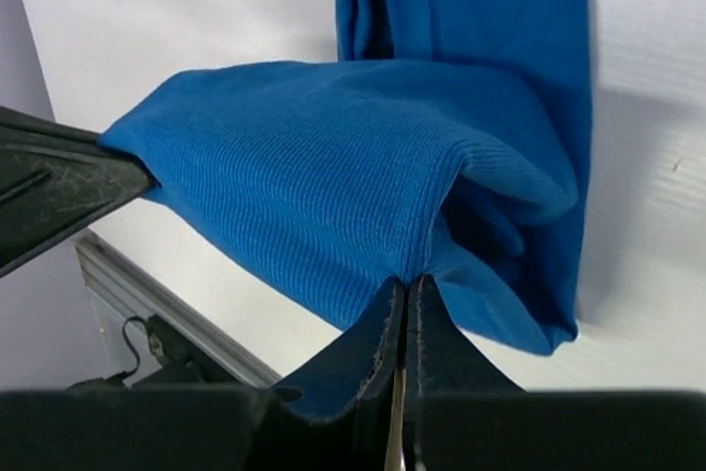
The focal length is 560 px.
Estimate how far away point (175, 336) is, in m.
0.590
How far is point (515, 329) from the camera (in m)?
0.238
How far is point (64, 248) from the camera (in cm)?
73.0
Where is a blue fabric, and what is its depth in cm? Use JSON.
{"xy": [435, 159], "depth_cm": 15.1}
